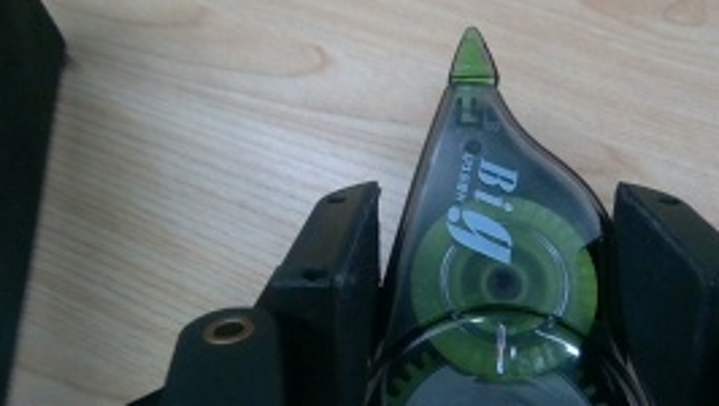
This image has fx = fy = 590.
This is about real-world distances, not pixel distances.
The spot at (682,399) and the spot at (323,247) are 5.1 centimetres apart.
The spot at (323,247) and the spot at (212,231) differ in depth, and the closer of them is the spot at (323,247).
In this photo, of the spot at (682,399) and the spot at (66,261), the one closer to the camera is the spot at (682,399).
In camera coordinates, the spot at (201,198) has a depth of 15.1 centimetres.
The camera is separated from the spot at (593,33) by 16.0 centimetres.
The spot at (593,33) lies at a distance from the spot at (201,198) of about 11.5 centimetres.
The range from the camera to the spot at (371,315) is 8.8 centimetres.
